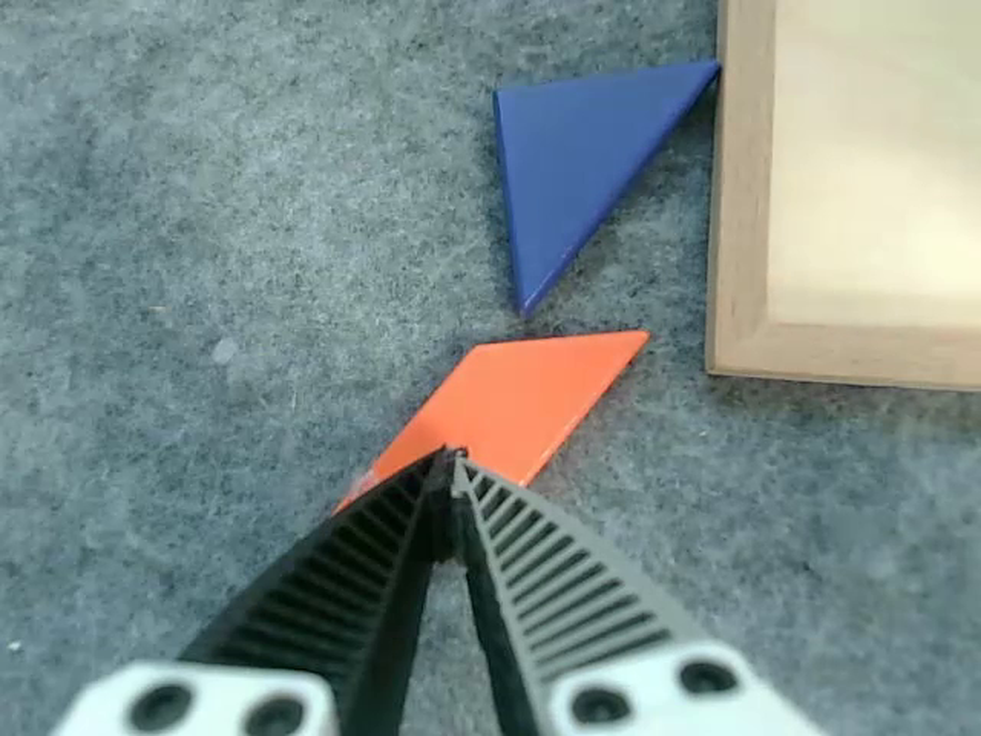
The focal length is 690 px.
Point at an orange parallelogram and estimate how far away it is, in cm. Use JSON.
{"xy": [515, 405], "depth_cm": 13.1}
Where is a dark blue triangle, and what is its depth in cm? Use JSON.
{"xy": [575, 163], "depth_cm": 13.9}
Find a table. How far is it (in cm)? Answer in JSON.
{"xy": [184, 232], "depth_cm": 15.4}
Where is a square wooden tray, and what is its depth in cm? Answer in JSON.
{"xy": [739, 232], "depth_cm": 13.3}
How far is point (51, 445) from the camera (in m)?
0.149
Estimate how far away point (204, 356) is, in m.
0.149
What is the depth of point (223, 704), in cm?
7.0
